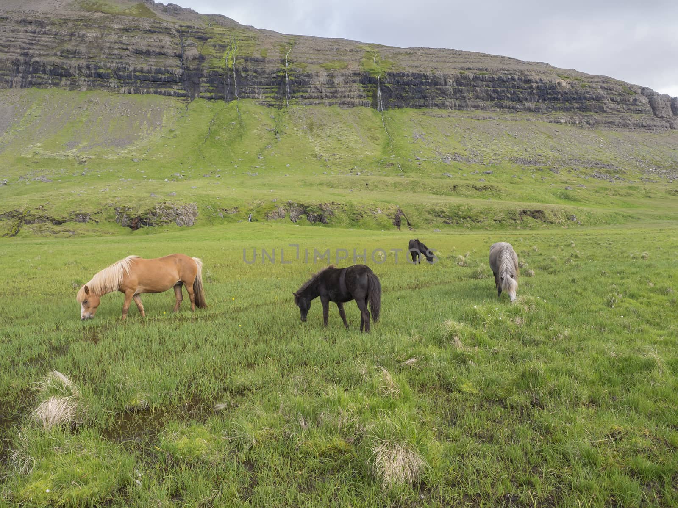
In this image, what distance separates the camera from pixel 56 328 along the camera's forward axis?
9352 millimetres

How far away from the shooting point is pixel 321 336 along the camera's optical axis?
28.1ft

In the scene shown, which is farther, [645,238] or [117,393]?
[645,238]

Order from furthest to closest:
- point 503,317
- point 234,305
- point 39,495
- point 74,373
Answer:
point 234,305
point 503,317
point 74,373
point 39,495

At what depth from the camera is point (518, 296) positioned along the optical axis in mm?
10938

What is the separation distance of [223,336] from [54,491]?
4.86m

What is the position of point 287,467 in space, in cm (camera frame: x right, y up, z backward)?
(-64, -267, -397)

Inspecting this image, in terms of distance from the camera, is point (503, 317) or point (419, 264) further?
point (419, 264)

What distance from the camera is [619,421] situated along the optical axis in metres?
4.58

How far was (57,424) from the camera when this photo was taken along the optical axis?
4672 millimetres

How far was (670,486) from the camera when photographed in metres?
3.52

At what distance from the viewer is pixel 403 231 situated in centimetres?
4797

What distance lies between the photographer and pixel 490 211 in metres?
53.0

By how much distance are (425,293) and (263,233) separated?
2902cm

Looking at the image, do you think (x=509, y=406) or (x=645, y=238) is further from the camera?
(x=645, y=238)

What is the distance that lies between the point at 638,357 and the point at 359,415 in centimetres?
568

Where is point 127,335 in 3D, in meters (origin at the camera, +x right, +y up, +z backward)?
(-5.61, -2.17, -8.43)

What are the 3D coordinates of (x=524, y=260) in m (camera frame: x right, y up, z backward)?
(12.13, -0.40, -20.75)

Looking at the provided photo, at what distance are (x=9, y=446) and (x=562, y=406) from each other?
812 cm

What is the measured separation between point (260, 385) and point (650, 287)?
13374 millimetres

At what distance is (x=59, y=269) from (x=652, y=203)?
10013 centimetres

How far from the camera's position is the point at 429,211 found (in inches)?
2111

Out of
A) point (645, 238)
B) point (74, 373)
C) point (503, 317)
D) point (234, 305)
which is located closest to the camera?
point (74, 373)
